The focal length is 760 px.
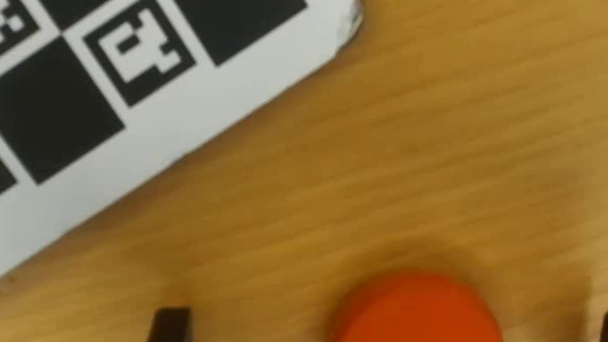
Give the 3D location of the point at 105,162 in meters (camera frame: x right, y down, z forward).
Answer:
(-0.037, -0.002, 0.140)

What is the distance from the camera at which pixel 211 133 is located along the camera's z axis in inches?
5.60

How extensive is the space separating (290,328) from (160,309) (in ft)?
0.103

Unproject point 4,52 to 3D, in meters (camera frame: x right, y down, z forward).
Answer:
(-0.054, -0.021, 0.134)

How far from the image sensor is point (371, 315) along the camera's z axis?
154 millimetres

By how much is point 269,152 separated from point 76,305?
53 mm

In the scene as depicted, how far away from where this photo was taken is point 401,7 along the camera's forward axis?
151 millimetres

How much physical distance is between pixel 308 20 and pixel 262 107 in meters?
0.021

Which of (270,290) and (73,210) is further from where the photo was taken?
(270,290)

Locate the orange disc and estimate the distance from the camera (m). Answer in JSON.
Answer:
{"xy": [414, 325], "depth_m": 0.155}

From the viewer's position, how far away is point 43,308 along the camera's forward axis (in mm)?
159

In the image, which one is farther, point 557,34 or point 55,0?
point 557,34

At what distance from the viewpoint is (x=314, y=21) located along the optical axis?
5.56 inches

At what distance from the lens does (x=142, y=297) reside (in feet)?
0.525

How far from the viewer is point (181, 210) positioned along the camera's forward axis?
6.15 inches

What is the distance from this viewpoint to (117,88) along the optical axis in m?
0.138
